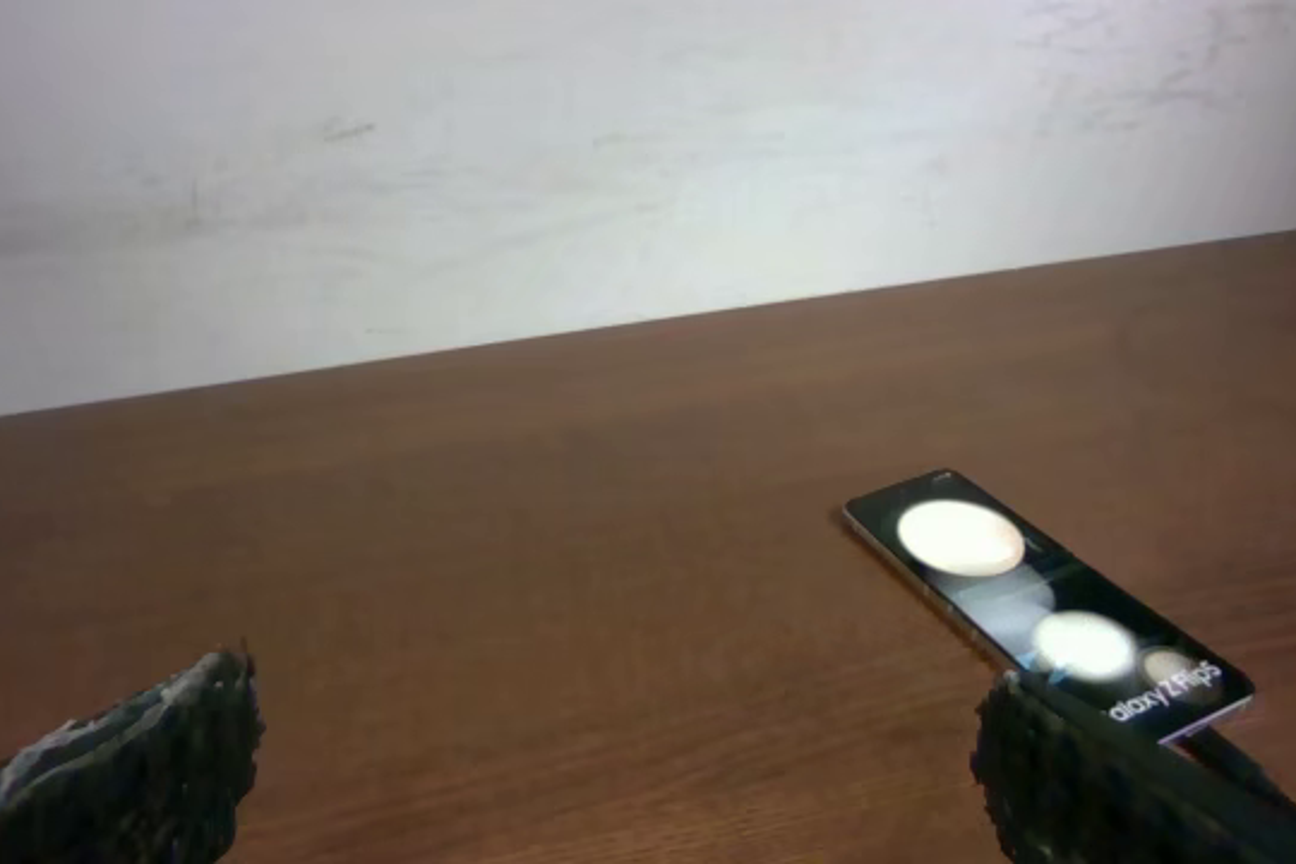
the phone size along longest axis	165 mm
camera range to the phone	322 mm
